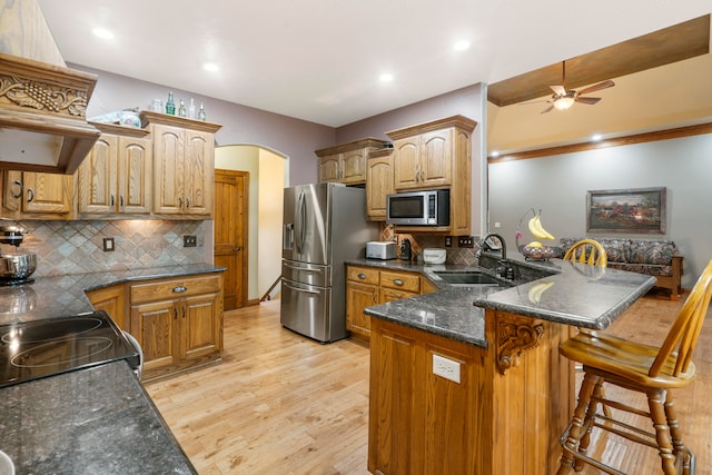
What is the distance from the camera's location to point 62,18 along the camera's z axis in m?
2.45

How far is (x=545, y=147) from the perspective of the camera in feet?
26.7

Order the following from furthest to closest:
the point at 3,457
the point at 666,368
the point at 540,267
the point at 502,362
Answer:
the point at 540,267 → the point at 666,368 → the point at 502,362 → the point at 3,457

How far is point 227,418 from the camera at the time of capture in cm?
237

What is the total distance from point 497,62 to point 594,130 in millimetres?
4542

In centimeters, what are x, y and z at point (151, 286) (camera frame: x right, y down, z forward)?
(-169, 40, 289)

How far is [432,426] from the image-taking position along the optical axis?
4.84 ft

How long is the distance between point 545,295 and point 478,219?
2.41 m

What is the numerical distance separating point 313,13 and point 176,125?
1680mm

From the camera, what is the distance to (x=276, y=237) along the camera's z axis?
6.12 meters

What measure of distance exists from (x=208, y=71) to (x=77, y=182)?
4.86 feet

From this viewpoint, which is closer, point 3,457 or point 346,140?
point 3,457

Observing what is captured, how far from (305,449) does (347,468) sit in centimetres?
30

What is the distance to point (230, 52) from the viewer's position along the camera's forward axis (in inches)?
116

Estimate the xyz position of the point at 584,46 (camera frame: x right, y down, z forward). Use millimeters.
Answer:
(1857, -1555, 2846)

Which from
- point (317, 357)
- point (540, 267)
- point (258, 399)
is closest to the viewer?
point (540, 267)

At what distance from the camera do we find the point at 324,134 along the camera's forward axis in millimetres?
5070

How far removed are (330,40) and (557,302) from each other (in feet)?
8.29

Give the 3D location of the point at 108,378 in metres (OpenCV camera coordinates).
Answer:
(-0.67, 0.38, 0.94)

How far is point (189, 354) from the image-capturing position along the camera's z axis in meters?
3.09

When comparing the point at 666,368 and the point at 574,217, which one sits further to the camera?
the point at 574,217

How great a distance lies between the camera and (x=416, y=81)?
3514 millimetres

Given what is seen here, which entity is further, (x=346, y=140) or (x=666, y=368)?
(x=346, y=140)
